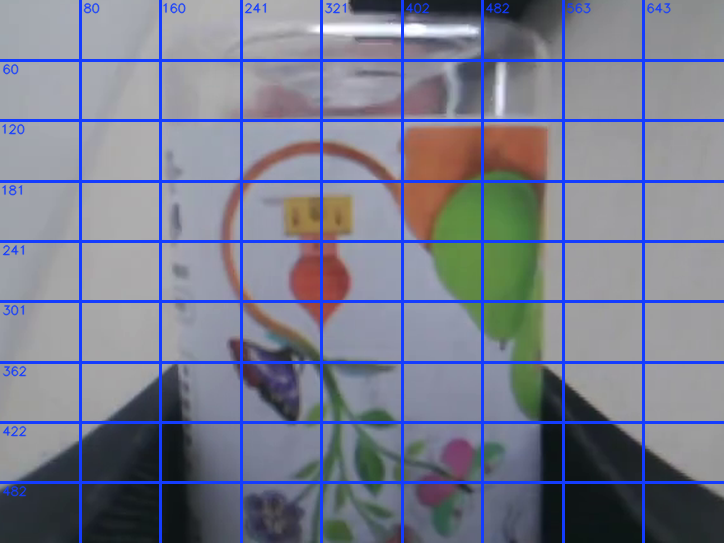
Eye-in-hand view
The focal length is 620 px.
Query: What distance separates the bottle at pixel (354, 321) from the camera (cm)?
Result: Its depth is about 8.1 cm.
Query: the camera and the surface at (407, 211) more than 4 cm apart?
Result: yes
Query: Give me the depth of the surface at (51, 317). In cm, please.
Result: 47.3 cm or so.
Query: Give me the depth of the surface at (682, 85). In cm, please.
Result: 34.3 cm from the camera.
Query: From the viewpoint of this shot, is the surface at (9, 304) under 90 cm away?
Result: yes
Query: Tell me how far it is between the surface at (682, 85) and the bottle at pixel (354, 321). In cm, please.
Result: 33.5 cm
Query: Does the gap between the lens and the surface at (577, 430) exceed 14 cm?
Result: no
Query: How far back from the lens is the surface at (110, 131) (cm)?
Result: Around 49.6 cm.
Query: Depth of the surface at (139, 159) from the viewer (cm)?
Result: Approximately 47.7 cm.
